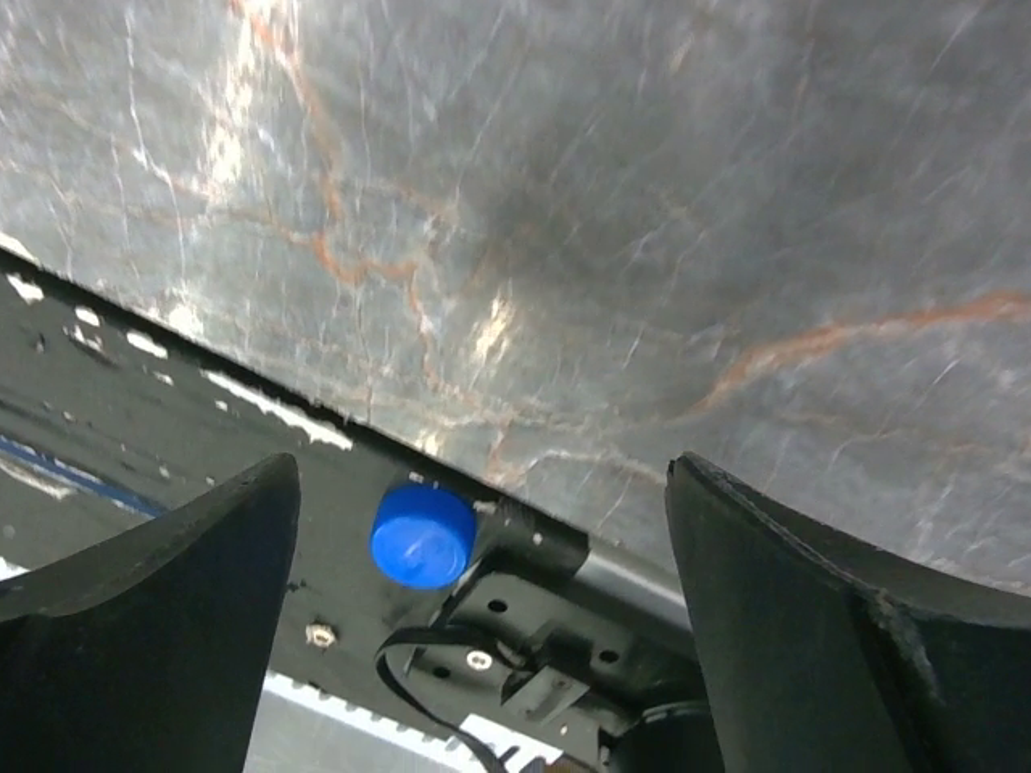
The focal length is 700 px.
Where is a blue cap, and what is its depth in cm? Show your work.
Position in the image: (424, 519)
Opposite edges: (373, 525), (470, 550)
Span in the image = √((470 - 373)² + (550 - 525)²) = 100 px
True span ≈ 2.8 cm
Distance = focal length × true span / span in the image = 700 × 2.8 / 100 = 19.6 cm
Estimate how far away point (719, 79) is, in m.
0.14
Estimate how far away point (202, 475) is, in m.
0.21
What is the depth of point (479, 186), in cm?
15.4
